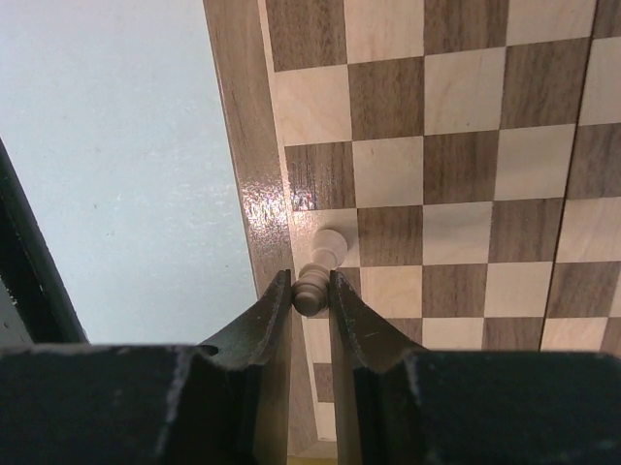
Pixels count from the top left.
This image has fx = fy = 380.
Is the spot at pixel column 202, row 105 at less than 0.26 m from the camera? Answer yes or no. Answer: yes
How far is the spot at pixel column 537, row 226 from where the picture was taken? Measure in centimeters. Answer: 16.6
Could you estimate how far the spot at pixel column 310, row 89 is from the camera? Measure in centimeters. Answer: 15.6
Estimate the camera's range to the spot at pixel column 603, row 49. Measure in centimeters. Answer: 13.7
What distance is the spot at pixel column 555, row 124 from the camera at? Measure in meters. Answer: 0.149
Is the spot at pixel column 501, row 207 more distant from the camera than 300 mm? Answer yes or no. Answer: no
